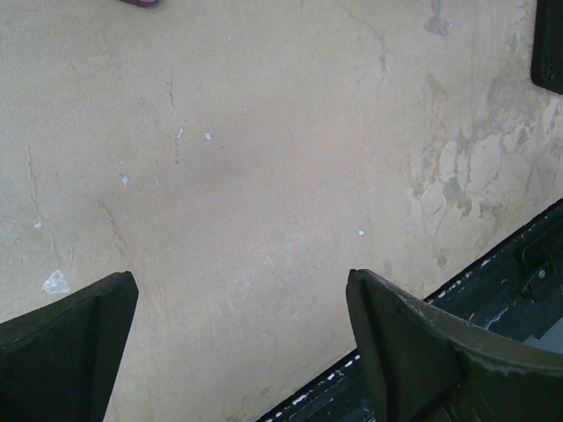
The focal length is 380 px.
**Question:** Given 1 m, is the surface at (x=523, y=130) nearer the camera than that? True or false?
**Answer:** true

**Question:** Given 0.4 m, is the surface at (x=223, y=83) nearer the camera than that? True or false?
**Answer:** true

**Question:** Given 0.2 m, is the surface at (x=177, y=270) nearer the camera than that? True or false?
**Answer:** false

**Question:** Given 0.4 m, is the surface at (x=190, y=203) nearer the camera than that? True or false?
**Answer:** true

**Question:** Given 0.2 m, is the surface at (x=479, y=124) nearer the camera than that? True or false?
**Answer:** false

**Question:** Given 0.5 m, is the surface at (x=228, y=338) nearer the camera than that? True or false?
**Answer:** true

